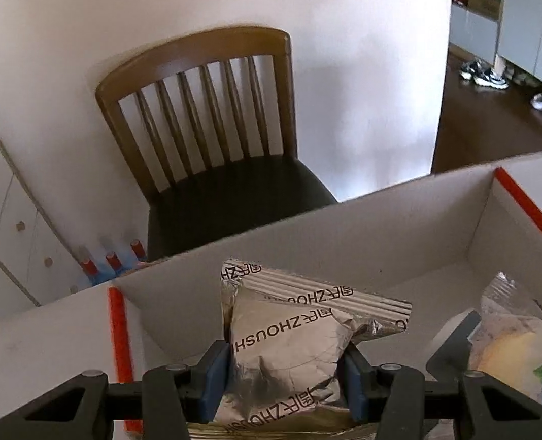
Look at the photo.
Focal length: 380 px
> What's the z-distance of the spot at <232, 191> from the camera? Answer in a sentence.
The spot at <232, 191> is at a depth of 830 millimetres.
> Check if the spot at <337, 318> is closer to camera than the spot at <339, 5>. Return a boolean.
true
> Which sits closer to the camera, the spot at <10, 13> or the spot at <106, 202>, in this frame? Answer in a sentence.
Out of the spot at <10, 13> and the spot at <106, 202>, closest to the camera is the spot at <10, 13>.
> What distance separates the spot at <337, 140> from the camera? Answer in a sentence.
The picture puts the spot at <337, 140> at a depth of 1046 millimetres.
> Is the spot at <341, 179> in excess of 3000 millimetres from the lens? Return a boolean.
false
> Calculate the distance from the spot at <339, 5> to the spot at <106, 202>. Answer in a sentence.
The straight-line distance between the spot at <339, 5> and the spot at <106, 202> is 726 millimetres.
